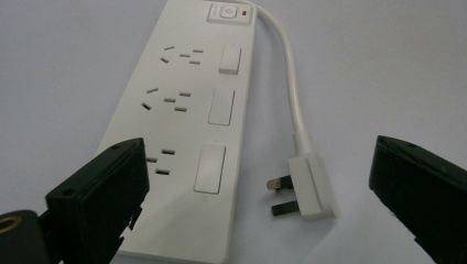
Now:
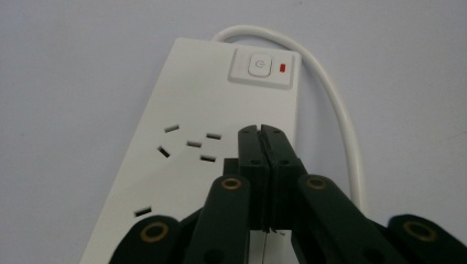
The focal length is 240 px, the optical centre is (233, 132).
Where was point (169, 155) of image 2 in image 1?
[167, 62]
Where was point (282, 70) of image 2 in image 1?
[244, 14]
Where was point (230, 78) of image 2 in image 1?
[208, 19]
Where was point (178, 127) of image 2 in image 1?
[174, 47]
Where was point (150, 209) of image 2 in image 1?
[157, 89]
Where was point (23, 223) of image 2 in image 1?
[62, 119]
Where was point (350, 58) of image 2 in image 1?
[296, 16]
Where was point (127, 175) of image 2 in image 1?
[140, 73]
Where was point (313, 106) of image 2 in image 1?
[269, 44]
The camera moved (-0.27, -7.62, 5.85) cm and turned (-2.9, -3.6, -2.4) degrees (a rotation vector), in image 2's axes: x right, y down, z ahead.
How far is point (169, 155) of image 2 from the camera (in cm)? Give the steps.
In image 1: (167, 62)
Lens distortion: small
Corrected for the turn = (167, 62) rotated by (2.9, 3.6, 2.4) degrees = (185, 47)
Parallax in y = 47 - 155 = -108 px
Pixels from centre = 47 - 132 = -85 px
Depth = (focal length * move down - pixels from centre * move ahead) / parallax = (240 * (-7.62) - (-85) * 5.85) / (-108) = (-1828.8 - (-497.25)) / (-108) = -1331.55 / (-108) = 12.3 cm
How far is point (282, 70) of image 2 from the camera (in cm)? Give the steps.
In image 1: (244, 14)
Lens distortion: small
Corrected for the turn = (244, 14) rotated by (2.9, 3.6, 2.4) degrees = (265, -1)
Parallax in y = -1 - 70 = -71 px
Pixels from centre = -1 - 132 = -133 px
Depth = (focal length * move down - pixels from centre * move ahead) / parallax = (240 * (-7.62) - (-133) * 5.85) / (-71) = (-1828.8 - (-778.05)) / (-71) = -1050.75 / (-71) = 14.8 cm
